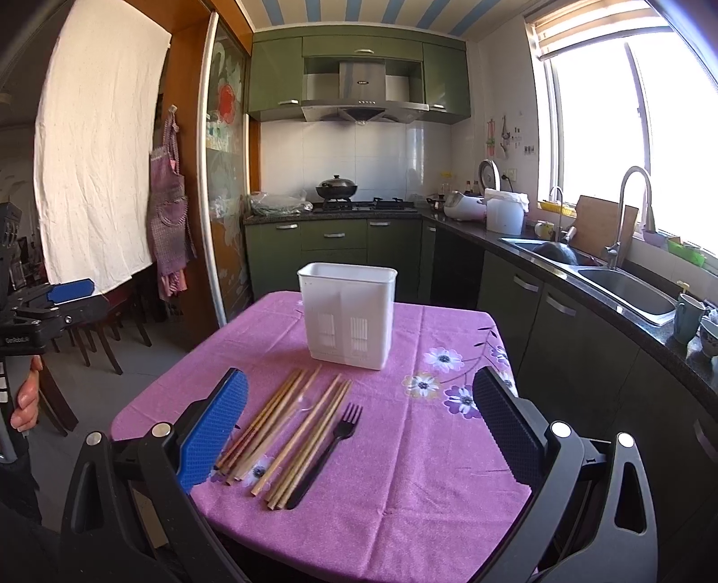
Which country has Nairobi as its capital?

Nairobi is the capital of Kenya.

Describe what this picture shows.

Robot gripper jaws face a table with a purple floral cloth, holding chopsticks, a dark fork and a white container, in a kitchen with green cabinets.

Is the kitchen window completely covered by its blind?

No, the blind is raised and bright light comes through the window.

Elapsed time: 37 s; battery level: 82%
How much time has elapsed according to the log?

The elapsed time is 37 s.

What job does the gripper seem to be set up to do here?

It seems to be set up to put the utensils on the table into the white container.

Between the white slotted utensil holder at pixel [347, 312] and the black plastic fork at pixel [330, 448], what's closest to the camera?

the black plastic fork

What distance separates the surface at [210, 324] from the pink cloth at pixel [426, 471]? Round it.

60 in

